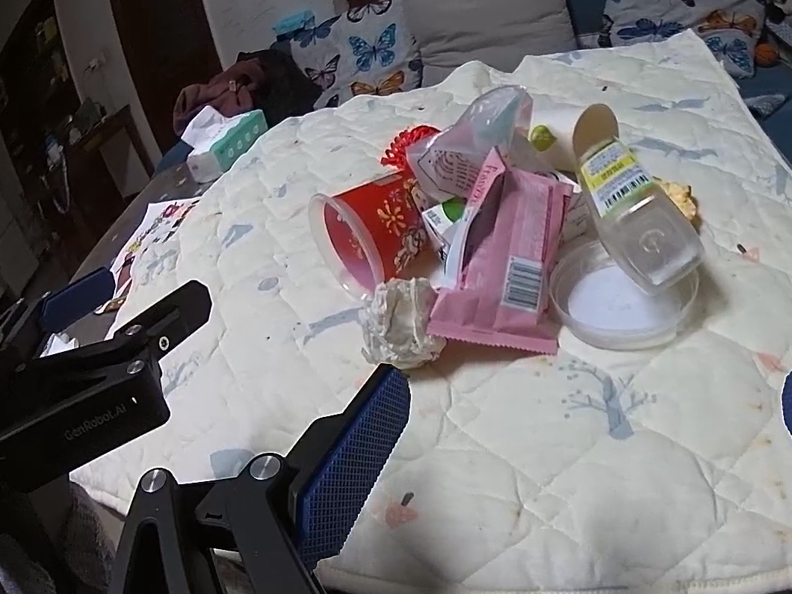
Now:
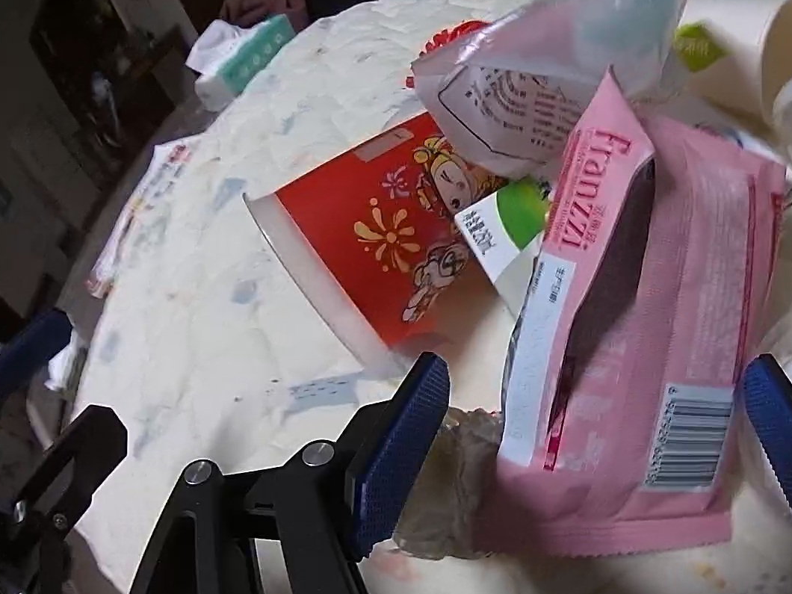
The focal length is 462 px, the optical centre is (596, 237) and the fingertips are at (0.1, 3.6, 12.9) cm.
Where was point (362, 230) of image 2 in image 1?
[381, 212]
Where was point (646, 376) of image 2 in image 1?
[501, 252]
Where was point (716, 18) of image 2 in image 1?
[553, 121]
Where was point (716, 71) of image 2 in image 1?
[552, 149]
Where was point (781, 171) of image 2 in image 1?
[571, 187]
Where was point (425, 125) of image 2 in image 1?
[408, 173]
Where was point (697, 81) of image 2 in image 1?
[545, 155]
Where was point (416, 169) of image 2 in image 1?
[404, 191]
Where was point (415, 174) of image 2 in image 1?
[404, 193]
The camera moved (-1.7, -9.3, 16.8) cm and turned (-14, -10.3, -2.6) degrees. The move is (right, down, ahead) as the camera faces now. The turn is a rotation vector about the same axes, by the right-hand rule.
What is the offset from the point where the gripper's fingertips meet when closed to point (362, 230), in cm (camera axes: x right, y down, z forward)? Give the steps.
Match in image 1: (381, 212)
Lens distortion: large, but it mostly cancels out here
Without the rotation = (381, 212) rotated by (14, 10.3, 2.6) degrees = (472, 92)
Disparity in y = 92 - 230 = -138 px
Pixels from centre = 92 - 237 = -145 px
Depth = (focal length × move down - pixels from centre × move ahead) / disparity = (462 × (-9.3) - (-145) × 16.8) / (-138) = (-4296.6 - (-2436)) / (-138) = -1860.6 / (-138) = 13.5 cm
Right of the camera ≈ -7.5 cm
Down from the camera ≈ -0.2 cm
From the fingertips = (right, down, depth) - fingertips = (-7.5, -0.2, 13.5) - (0.1, 3.6, 12.9) = (-7.6, -3.8, 0.6) cm
Between the fingers? no
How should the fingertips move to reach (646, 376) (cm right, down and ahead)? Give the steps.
Match in image 1: (501, 252)
Lens distortion: small
Without the rotation = (501, 252) rotated by (14, 10.3, 2.6) degrees = (587, 136)
Disparity in y = 136 - 376 = -240 px
Pixels from centre = 136 - 237 = -101 px
Depth = (focal length × move down - pixels from centre × move ahead) / disparity = (462 × (-9.3) - (-101) × 16.8) / (-240) = (-4296.6 - (-1696.8)) / (-240) = -2599.8 / (-240) = 10.8 cm
Right of the camera ≈ 1.2 cm
Down from the camera ≈ 3.4 cm
From the fingertips = (right, down, depth) - fingertips = (1.2, 3.4, 10.8) - (0.1, 3.6, 12.9) = (1.1, -0.2, -2.1) cm
Between the fingers? yes
